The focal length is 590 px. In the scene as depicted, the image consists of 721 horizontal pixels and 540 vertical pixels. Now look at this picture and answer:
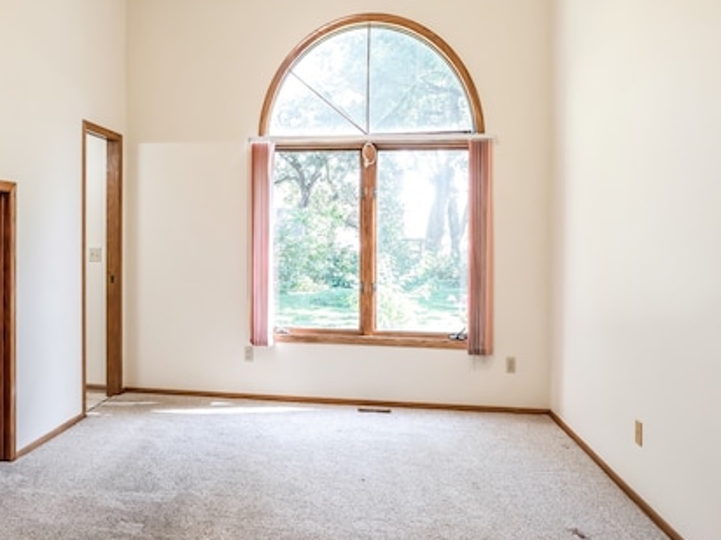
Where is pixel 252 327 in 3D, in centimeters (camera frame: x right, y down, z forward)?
(-88, 46, 472)

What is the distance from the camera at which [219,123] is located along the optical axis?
469 centimetres

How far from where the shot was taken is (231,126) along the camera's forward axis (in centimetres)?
469

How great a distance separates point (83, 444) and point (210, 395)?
4.19 feet

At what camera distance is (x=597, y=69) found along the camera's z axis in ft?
12.0

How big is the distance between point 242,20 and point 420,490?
371 centimetres

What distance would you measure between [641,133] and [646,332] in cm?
98

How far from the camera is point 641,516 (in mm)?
3121

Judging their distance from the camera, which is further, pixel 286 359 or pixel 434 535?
pixel 286 359

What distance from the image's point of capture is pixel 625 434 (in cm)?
340

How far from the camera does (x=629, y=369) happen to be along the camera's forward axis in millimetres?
3332

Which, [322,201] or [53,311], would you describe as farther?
[322,201]

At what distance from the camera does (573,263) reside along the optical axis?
4166mm

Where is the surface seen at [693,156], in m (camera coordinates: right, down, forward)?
(1.36, -0.48, 2.60)

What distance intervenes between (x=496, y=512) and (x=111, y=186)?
3.67m

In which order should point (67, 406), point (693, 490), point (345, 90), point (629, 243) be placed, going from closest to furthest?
1. point (693, 490)
2. point (629, 243)
3. point (67, 406)
4. point (345, 90)

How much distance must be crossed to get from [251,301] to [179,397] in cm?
101

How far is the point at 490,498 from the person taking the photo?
3242 mm

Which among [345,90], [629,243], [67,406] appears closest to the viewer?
[629,243]

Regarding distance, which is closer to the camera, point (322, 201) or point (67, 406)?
point (67, 406)

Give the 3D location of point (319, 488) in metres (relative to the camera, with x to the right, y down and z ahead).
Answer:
(-0.24, 1.16, 3.23)

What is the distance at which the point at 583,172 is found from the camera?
12.9ft

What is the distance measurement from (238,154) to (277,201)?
19.8 inches
